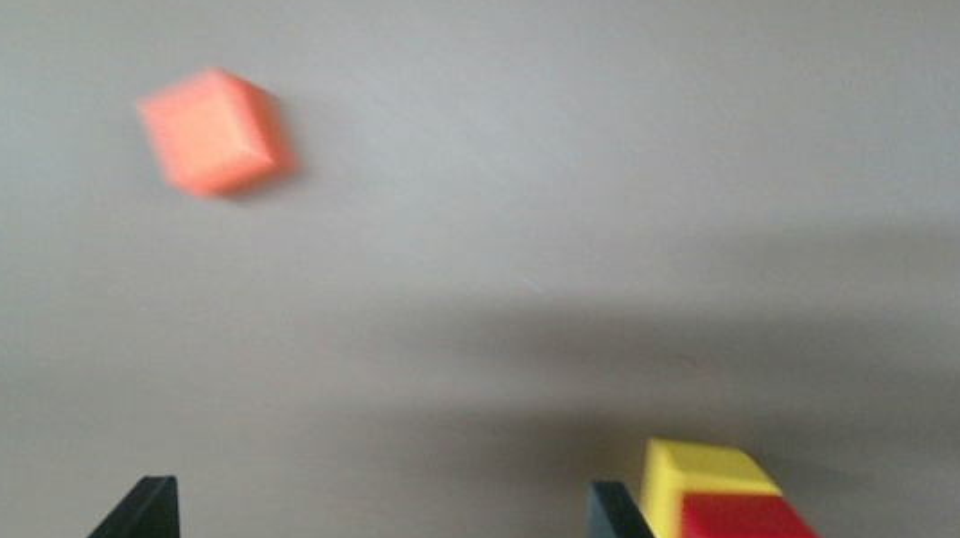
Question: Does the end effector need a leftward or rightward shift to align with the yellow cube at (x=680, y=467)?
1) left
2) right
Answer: 2

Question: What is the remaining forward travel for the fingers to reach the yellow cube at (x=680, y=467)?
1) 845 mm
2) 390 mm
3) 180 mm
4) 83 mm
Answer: 3

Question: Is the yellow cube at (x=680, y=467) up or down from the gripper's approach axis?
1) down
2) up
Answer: 1

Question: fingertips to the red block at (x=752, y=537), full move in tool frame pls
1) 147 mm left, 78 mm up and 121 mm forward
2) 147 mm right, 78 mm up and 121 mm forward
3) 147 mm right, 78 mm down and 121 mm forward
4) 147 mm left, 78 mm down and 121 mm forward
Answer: 3

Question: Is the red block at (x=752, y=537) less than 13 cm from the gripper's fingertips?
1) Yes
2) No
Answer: 2

